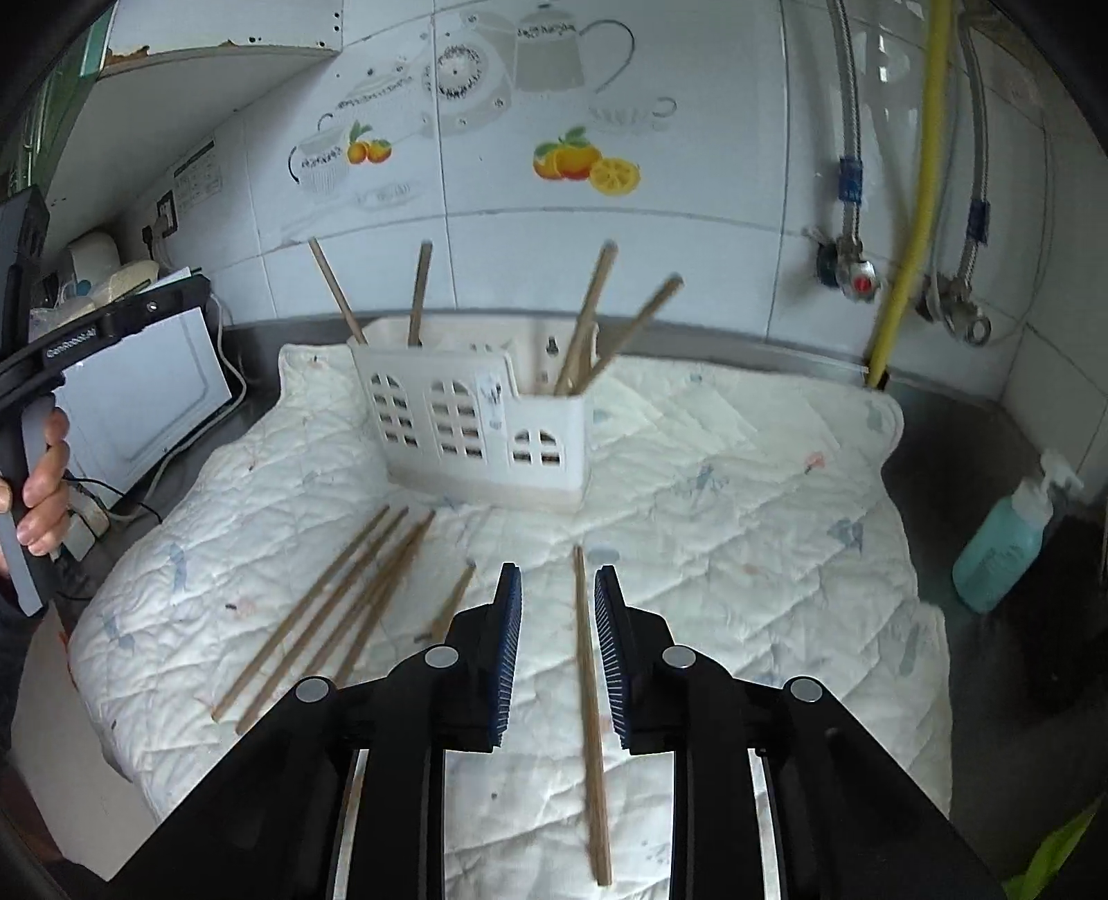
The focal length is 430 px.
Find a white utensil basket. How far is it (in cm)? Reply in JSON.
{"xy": [471, 423], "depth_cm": 31.6}
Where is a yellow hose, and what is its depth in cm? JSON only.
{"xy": [894, 307], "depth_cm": 28.2}
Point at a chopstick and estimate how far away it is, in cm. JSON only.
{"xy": [298, 610], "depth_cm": 27.5}
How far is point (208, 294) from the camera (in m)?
0.50
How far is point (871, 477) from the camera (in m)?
0.36
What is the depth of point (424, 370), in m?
0.29
